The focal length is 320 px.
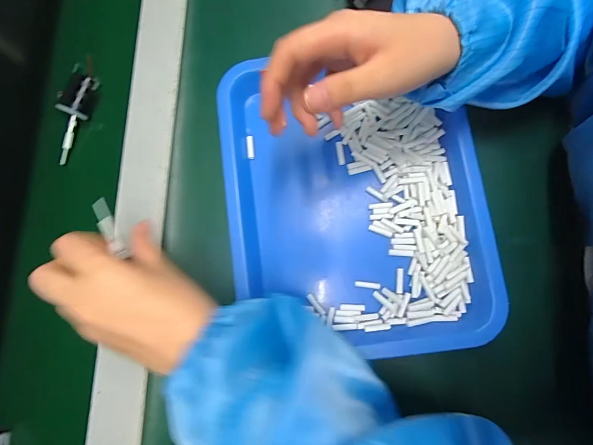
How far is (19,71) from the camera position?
3.257 ft

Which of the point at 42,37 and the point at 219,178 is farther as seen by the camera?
the point at 42,37

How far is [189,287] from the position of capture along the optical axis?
212mm

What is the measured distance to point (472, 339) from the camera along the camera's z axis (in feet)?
0.850

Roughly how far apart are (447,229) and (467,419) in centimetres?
15.1

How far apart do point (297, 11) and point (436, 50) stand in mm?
237

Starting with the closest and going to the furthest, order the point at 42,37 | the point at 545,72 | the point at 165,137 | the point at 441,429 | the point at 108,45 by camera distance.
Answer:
the point at 441,429 < the point at 545,72 < the point at 165,137 < the point at 108,45 < the point at 42,37

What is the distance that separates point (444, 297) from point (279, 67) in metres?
0.233

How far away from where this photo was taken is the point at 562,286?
302 mm

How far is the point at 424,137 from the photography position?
0.303m

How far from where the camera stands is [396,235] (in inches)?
11.60

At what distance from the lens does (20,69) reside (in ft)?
3.279

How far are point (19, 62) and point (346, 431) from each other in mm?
1369

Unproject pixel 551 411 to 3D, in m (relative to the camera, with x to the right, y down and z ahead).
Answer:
(0.208, 0.154, 0.259)

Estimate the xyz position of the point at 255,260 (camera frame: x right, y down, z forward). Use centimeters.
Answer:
(-3.9, 3.6, 30.2)

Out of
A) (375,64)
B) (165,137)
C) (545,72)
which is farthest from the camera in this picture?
(165,137)

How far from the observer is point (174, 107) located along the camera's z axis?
33.2 cm

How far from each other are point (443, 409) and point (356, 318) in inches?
4.04

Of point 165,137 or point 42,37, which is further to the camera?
point 42,37

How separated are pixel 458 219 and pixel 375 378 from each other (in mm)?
155

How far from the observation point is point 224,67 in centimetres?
35.9

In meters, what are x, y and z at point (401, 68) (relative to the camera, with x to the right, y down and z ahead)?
(0.063, -0.092, 0.191)

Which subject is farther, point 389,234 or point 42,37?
point 42,37
